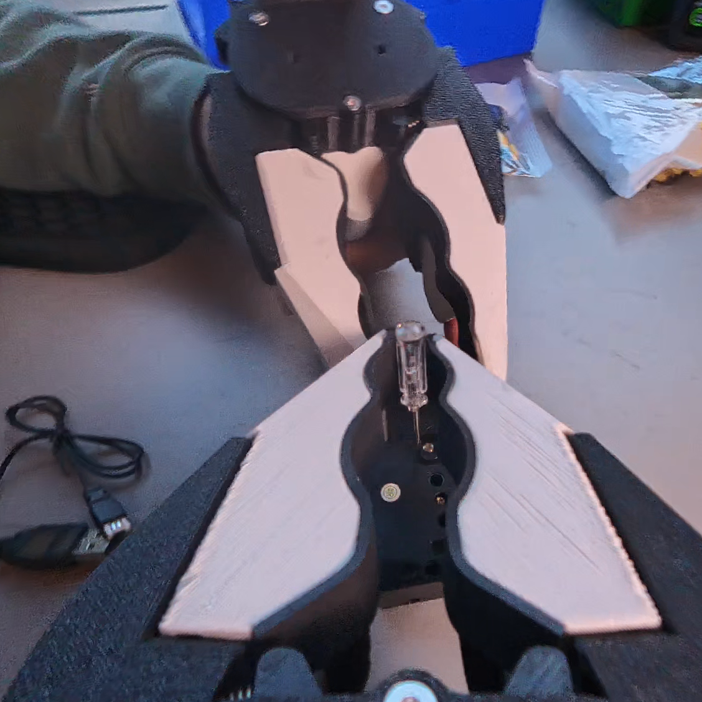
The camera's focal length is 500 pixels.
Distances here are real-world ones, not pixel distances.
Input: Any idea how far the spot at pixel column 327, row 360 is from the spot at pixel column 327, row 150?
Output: 8.3cm
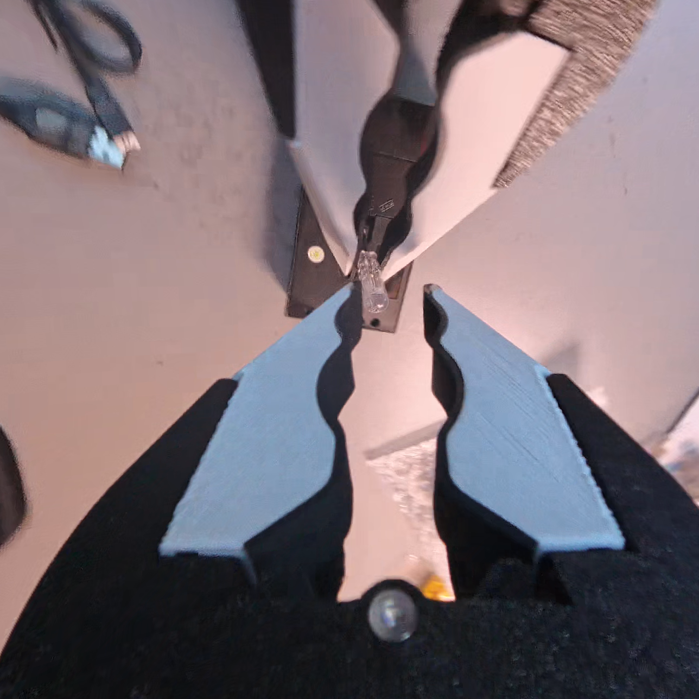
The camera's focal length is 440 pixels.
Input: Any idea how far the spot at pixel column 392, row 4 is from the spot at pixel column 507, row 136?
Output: 4.3cm
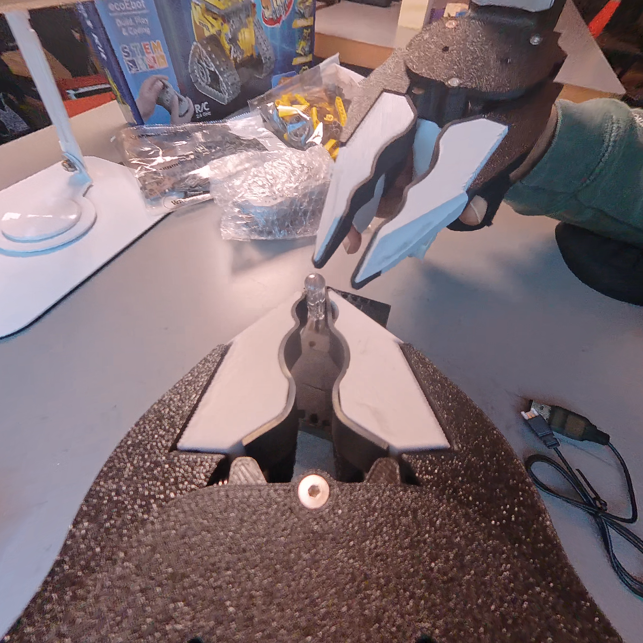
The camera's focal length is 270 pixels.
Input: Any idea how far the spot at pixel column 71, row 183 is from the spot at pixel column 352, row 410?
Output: 39.3cm
